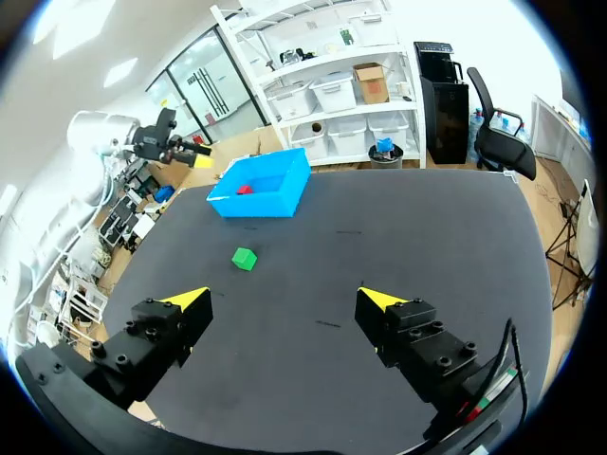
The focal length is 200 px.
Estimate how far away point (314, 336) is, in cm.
24.1
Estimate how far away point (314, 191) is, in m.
0.448
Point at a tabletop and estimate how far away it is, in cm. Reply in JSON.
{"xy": [397, 236], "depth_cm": 29.3}
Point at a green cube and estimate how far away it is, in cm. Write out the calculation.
Pixel: (245, 258)
Opposite edges: (234, 253), (254, 264)
Apparent size = √((254 − 234)² + (264 − 253)²) = 23 px
Actual size ≈ 4.3 cm
Distance = focal length × actual size ÷ apparent size = 200 × 4.3 ÷ 23 = 37.4 cm
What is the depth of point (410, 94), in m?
1.048
